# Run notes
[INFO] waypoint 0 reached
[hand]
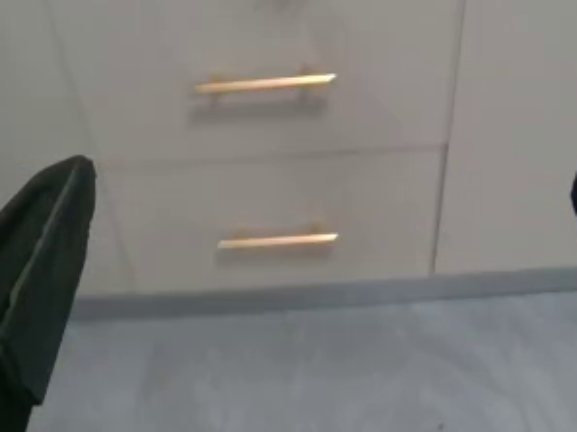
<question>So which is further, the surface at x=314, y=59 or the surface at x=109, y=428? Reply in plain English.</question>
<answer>When the surface at x=314, y=59 and the surface at x=109, y=428 are compared by camera distance, the farther is the surface at x=109, y=428.</answer>
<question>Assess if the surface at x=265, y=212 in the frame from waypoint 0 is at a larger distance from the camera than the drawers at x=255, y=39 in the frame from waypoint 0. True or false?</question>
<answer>true</answer>
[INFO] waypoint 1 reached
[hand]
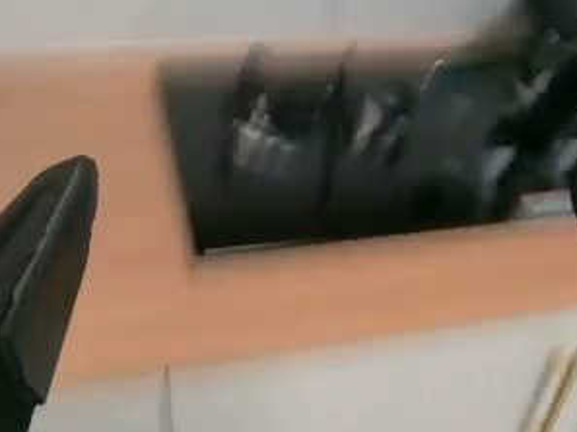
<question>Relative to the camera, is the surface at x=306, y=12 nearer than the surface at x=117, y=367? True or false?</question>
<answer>false</answer>
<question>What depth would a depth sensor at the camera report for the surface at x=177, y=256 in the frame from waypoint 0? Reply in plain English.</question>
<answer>Judging by eye, the surface at x=177, y=256 in the frame from waypoint 0 is 32.9 inches from the camera.</answer>
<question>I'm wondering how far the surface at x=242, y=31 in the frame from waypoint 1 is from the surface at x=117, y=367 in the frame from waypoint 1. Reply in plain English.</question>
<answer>Measured point to point, the surface at x=117, y=367 in the frame from waypoint 1 and the surface at x=242, y=31 in the frame from waypoint 1 are 23.0 inches apart.</answer>
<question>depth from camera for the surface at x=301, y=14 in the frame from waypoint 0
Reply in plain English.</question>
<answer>The surface at x=301, y=14 in the frame from waypoint 0 sits 23.6 inches from the camera.</answer>
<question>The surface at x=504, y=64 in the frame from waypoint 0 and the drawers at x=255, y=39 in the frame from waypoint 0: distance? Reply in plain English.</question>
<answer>The distance from the surface at x=504, y=64 in the frame from waypoint 0 to the drawers at x=255, y=39 in the frame from waypoint 0 is 10.2 inches.</answer>
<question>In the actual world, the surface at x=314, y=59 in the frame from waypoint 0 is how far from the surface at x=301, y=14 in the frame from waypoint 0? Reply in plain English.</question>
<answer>The segment joining the surface at x=314, y=59 in the frame from waypoint 0 and the surface at x=301, y=14 in the frame from waypoint 0 has a length of 2.0 inches.</answer>
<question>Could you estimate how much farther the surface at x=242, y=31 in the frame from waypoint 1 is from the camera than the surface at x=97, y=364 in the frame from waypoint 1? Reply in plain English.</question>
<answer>With the surface at x=97, y=364 in the frame from waypoint 1 set to zero depth, the surface at x=242, y=31 in the frame from waypoint 1 sits at 17.7 inches.</answer>
